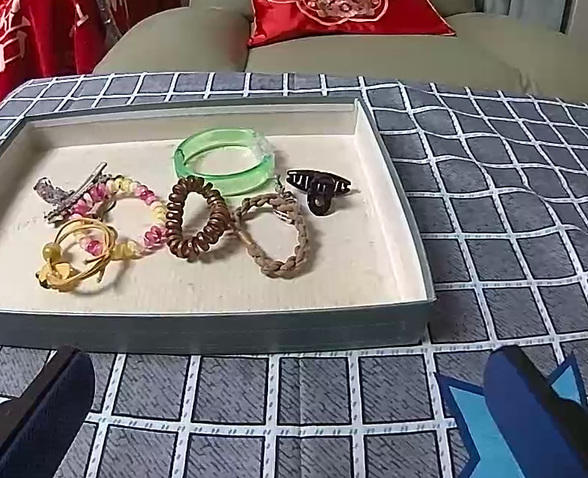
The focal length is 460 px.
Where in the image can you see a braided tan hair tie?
(272,236)

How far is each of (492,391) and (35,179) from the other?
35.4cm

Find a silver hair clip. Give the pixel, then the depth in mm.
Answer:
[64,199], 298 mm

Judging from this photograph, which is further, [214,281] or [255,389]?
[214,281]

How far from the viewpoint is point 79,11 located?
757 millimetres

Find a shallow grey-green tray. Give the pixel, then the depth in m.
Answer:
[165,330], 0.207 m

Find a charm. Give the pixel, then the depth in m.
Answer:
[77,259], 0.264 m

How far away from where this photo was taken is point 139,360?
0.220 m

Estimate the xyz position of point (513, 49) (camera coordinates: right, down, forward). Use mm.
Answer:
(430, -364, 774)

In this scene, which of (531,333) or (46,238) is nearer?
(531,333)

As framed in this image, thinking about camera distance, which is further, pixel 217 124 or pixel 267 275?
pixel 217 124

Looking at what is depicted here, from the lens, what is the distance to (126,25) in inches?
42.52

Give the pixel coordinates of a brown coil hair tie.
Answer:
(195, 218)

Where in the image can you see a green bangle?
(223, 150)

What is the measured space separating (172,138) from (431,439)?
29.7 cm

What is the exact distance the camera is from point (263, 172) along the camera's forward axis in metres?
0.315

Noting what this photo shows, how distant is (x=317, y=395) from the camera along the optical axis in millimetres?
210

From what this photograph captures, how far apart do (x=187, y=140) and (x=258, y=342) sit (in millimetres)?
184

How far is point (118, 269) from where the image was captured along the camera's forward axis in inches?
10.23

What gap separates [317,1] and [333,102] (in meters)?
0.591

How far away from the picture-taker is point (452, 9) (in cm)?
110.0

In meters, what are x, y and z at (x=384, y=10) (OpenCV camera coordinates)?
(0.182, -0.453, 0.833)

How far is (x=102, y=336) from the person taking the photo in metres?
0.210
